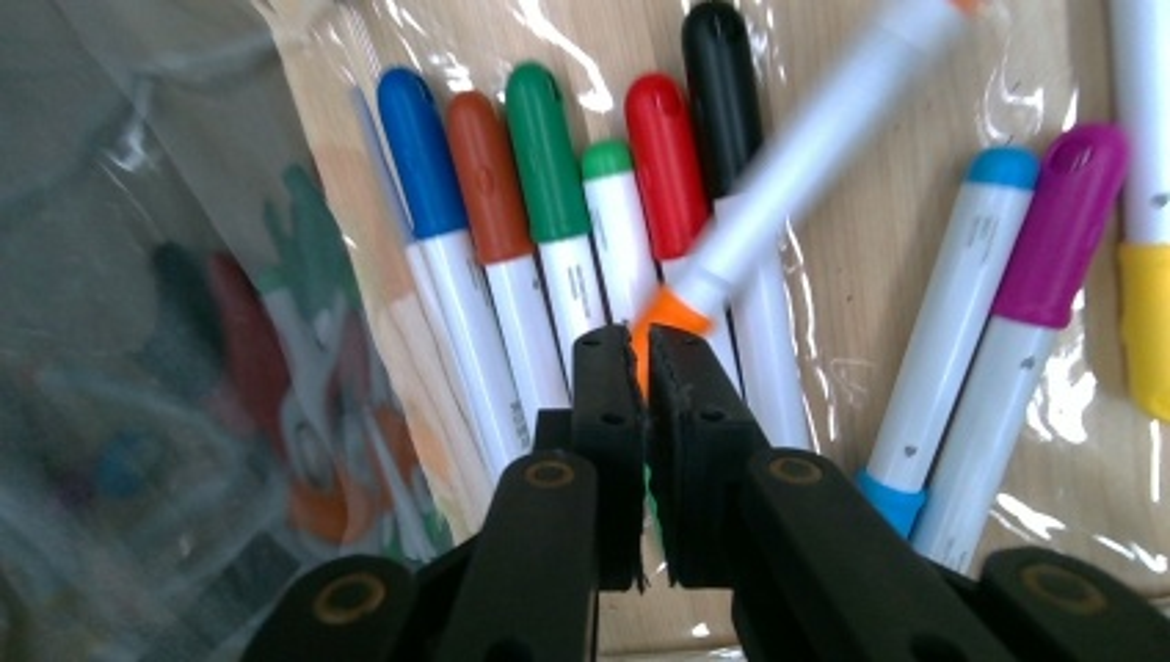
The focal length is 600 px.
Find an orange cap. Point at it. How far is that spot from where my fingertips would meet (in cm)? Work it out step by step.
Where the fingertips would meet: pixel (631, 377), depth: about 11.2 cm
Orange cap: pixel (476, 133), depth: about 15.8 cm
Ahead = object depth - fingertip depth = 15.8 - 11.2 = 4.6 cm
Right of the fingertips: about -3.7 cm
Down from the fingertips: about -6.1 cm
Straight-line distance = sqrt(ahead^2 + right^2 + down^2) = sqrt(4.6^2 + (-3.7)^2 + (-6.1)^2) = 8.5 cm
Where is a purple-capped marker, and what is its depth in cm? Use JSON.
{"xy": [1083, 169], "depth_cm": 13.4}
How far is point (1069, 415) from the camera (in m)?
0.16
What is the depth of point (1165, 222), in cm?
13.3
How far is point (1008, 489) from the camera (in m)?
0.17
